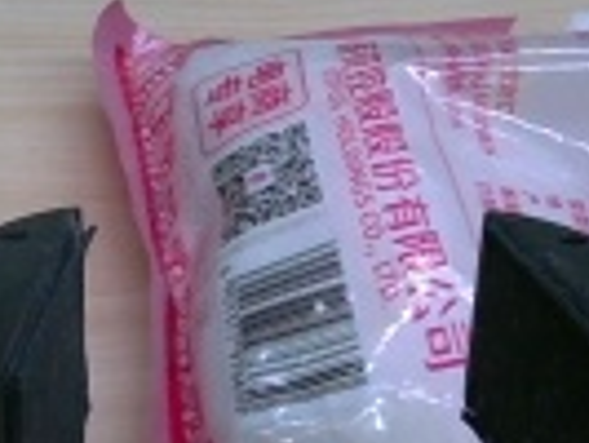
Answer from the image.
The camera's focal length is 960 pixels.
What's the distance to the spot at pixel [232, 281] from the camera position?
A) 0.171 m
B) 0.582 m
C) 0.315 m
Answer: A
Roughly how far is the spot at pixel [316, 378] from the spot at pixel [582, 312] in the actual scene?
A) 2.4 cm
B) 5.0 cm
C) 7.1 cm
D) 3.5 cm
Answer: C
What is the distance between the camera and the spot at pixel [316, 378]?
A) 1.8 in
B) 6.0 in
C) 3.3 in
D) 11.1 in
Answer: B
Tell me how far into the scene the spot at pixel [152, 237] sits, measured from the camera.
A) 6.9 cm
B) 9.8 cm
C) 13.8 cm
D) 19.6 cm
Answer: D
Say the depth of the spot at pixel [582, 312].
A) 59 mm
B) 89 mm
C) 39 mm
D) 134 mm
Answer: B
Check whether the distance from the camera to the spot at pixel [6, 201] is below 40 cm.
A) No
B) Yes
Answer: B
